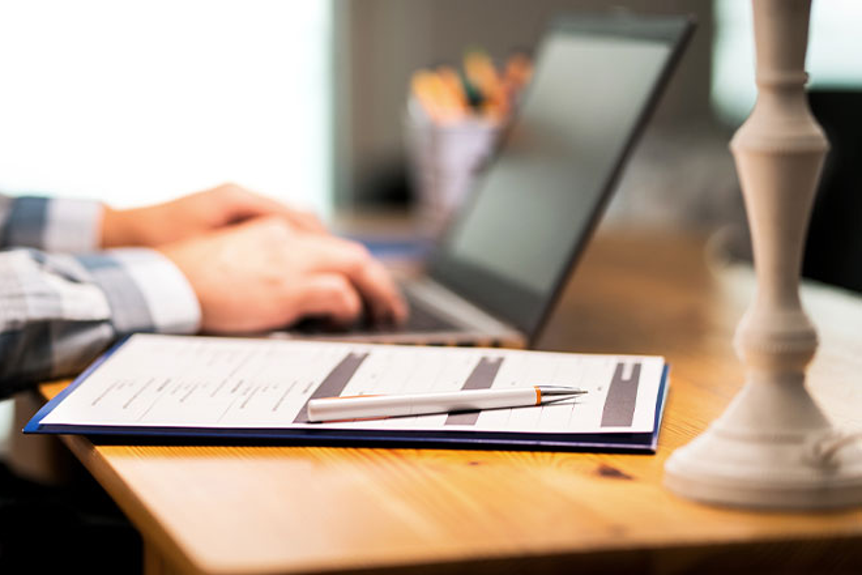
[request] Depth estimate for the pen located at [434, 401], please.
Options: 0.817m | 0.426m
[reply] 0.817m
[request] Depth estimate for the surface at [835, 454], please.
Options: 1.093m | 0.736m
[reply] 0.736m
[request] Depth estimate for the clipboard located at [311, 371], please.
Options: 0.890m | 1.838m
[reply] 0.890m
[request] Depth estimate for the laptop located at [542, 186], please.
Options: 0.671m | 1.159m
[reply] 1.159m
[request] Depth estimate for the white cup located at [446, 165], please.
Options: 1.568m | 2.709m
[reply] 1.568m
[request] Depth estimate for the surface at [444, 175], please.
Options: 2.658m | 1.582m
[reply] 1.582m
